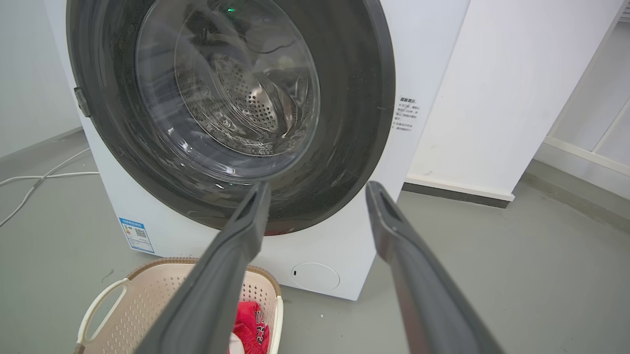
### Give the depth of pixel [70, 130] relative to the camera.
Its depth is about 110.8 centimetres.

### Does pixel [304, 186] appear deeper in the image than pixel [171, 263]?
No

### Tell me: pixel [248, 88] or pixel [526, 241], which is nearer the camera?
Pretty sure it's pixel [248, 88].

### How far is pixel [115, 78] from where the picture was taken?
Depth: 37.5 centimetres.

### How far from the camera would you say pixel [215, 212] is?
Somewhere near 45.8 centimetres.

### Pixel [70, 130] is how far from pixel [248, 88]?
Around 124.5 centimetres, point to point.

